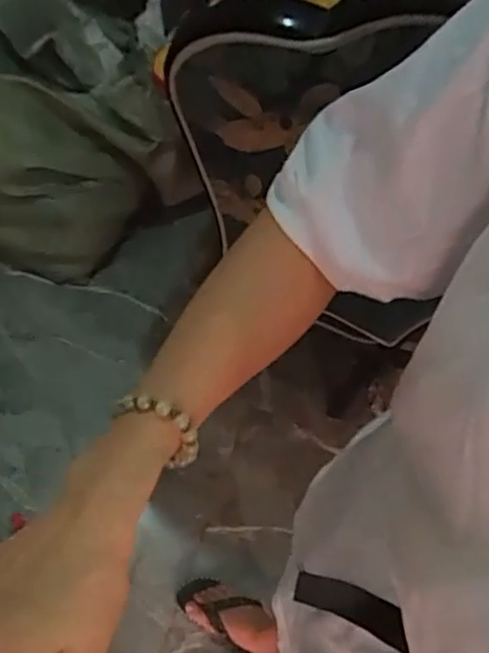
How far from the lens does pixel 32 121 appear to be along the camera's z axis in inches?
53.84

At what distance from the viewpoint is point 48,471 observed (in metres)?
1.310

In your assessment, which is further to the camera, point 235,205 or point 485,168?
point 235,205

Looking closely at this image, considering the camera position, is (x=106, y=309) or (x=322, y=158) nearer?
(x=322, y=158)

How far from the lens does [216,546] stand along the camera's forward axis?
4.193 feet

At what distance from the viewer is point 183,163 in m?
1.433

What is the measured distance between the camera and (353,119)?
13.99 inches

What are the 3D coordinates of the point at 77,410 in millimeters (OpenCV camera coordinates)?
(-354, 177, 1379)

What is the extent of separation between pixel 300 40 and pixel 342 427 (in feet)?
3.284

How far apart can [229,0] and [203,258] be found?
0.595 meters

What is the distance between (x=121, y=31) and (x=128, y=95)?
20.6 cm

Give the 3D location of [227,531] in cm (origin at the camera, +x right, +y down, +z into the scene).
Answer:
(-3.4, 40.6, 129.5)

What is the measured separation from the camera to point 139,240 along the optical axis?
1.533 metres

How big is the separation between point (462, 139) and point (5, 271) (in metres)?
1.330

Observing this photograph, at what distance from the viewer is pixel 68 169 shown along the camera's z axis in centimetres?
138.7

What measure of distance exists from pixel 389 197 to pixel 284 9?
0.931 feet

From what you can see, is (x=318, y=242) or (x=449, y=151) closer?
(x=449, y=151)

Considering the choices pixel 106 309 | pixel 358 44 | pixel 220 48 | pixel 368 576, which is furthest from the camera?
pixel 106 309

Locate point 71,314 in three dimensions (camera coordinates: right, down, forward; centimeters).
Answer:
(-38.2, -2.6, 145.7)

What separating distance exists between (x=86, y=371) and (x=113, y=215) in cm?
34.4

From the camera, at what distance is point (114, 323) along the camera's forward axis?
1466mm

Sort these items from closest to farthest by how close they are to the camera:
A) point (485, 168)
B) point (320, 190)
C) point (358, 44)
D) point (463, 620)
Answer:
point (463, 620) < point (485, 168) < point (320, 190) < point (358, 44)

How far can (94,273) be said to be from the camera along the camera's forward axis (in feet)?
4.927
